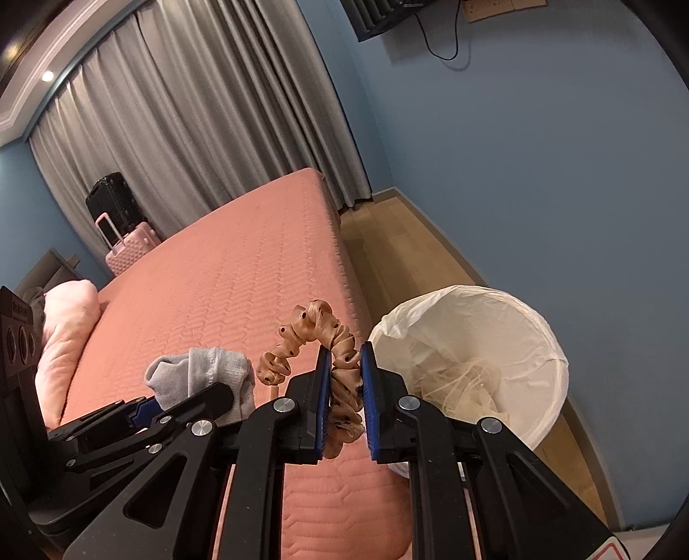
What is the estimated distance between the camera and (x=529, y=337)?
28.7cm

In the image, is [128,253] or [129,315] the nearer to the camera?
[129,315]

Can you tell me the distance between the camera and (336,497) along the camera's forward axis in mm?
220

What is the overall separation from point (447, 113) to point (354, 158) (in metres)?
1.006

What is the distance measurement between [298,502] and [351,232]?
1.496 m

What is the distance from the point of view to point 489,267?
33.58 inches

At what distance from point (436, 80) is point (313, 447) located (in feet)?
2.996

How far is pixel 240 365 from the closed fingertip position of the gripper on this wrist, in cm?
6.9

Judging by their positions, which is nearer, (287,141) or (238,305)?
(238,305)

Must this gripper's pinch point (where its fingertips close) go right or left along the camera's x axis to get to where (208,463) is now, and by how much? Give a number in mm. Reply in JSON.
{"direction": "left", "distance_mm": 38}

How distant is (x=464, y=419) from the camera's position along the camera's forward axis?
33.5cm

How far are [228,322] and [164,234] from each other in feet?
5.502

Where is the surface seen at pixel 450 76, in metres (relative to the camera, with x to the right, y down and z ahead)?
(0.289, -0.592, 0.519)

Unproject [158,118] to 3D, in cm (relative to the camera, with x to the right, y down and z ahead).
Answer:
(-120.3, -110.7, 113.1)

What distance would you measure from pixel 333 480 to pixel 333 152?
1.692 meters

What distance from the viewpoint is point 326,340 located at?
0.123 meters

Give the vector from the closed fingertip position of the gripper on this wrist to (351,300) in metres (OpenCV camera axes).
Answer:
(0.009, -0.020, 0.327)

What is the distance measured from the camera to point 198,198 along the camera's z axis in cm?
150.2

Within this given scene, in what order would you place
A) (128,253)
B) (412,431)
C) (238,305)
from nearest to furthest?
(412,431), (238,305), (128,253)

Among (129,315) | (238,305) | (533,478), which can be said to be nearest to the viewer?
(533,478)

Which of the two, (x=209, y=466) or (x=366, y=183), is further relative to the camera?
(x=366, y=183)

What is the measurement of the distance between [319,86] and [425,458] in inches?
69.38

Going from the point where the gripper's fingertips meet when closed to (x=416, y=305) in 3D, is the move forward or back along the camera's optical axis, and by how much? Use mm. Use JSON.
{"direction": "forward", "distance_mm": 217}

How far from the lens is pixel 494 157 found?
55.6 cm

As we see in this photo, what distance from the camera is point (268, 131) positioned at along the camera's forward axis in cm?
135.9

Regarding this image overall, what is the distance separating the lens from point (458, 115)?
0.605 meters

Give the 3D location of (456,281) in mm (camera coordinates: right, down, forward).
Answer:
(454, -37, 1036)
